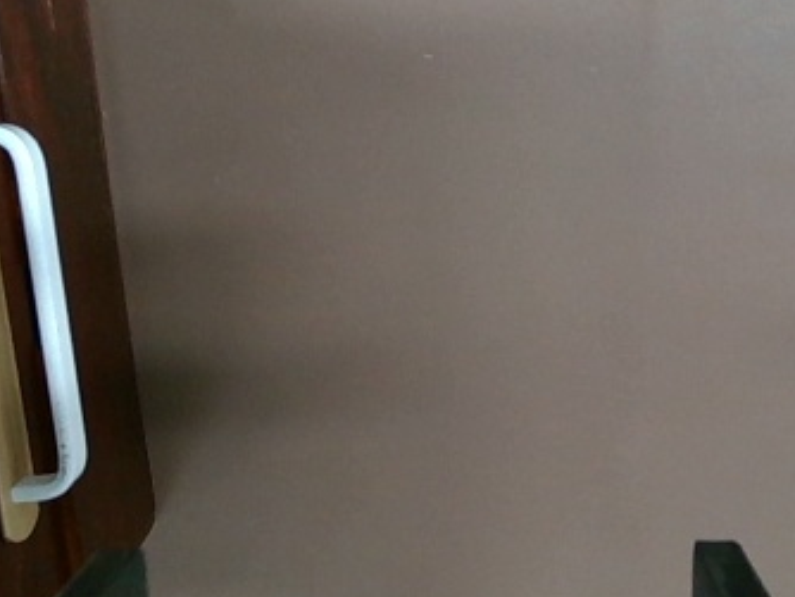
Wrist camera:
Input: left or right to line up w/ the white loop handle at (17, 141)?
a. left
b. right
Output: a. left
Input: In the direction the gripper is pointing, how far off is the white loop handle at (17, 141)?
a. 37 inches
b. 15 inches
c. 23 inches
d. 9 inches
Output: d. 9 inches
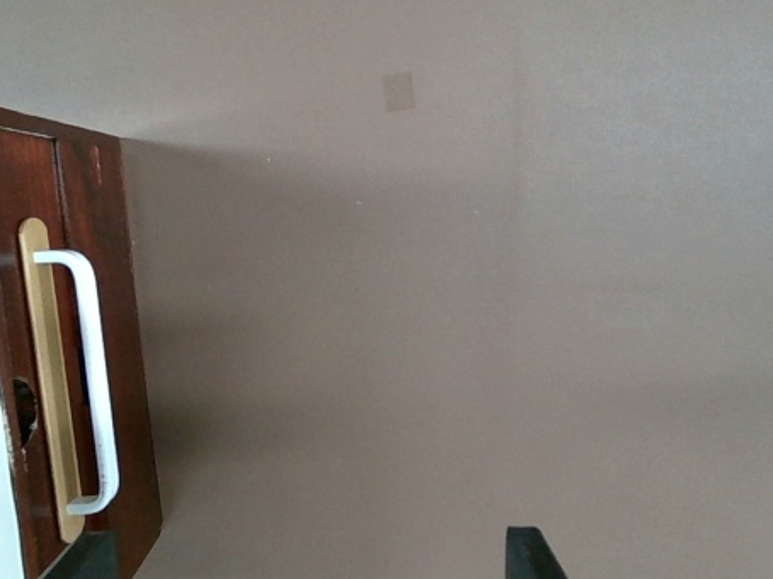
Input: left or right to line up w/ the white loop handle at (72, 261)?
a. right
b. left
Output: b. left
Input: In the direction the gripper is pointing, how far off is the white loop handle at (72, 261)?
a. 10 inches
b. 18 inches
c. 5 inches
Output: a. 10 inches
